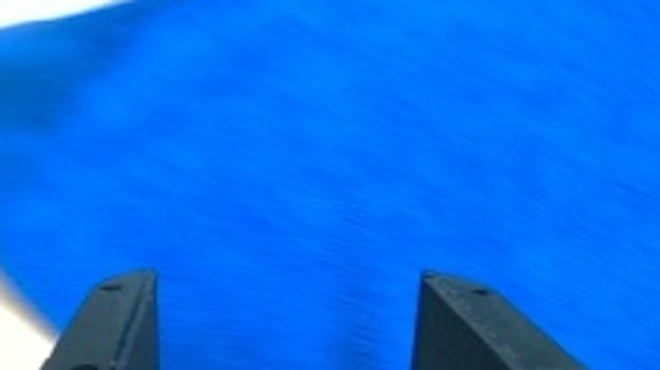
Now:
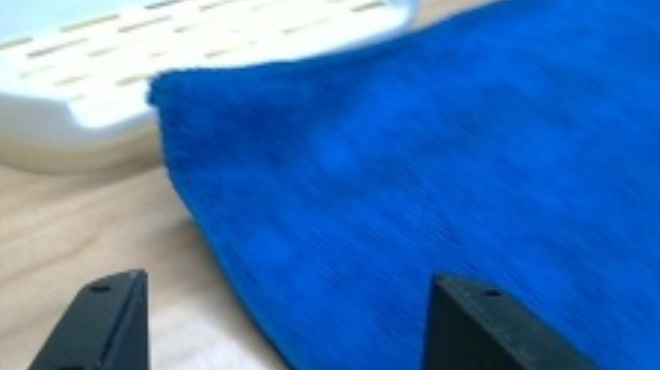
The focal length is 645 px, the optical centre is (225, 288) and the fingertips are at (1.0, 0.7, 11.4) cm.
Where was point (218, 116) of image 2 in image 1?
out of view
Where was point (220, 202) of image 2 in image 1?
out of view
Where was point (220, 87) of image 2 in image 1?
out of view
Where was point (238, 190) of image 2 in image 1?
[0, 159]
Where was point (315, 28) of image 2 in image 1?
out of view
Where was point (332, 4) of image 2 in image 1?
out of view
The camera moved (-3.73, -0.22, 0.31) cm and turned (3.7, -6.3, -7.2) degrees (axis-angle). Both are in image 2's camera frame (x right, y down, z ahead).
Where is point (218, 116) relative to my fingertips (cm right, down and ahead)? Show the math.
Same point in image 1: out of view, so can't triangulate
Depth ≈ 15.9 cm
Right of the camera = (x - centre x) · depth / focal length = (218 - 225) · 15.9 / 645 = -0.2 cm
Down from the camera = (y - centre y) · depth / focal length = (116 - 288) · 15.9 / 645 = -4.2 cm
From the fingertips = (right, down, depth) - fingertips = (-0.2, -4.2, 15.9) - (1.0, 0.7, 11.4) = (-1.2, -4.9, 4.5) cm
If I closed now, would that point be between the fingertips? no
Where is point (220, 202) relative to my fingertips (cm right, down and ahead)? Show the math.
Same point in image 1: out of view, so can't triangulate
Depth ≈ 15.9 cm
Right of the camera = (x - centre x) · depth / focal length = (220 - 225) · 15.9 / 645 = -0.1 cm
Down from the camera = (y - centre y) · depth / focal length = (202 - 288) · 15.9 / 645 = -2.1 cm
From the fingertips = (right, down, depth) - fingertips = (-0.1, -2.1, 15.9) - (1.0, 0.7, 11.4) = (-1.1, -2.8, 4.5) cm
If I closed now, would that point be between the fingertips? no
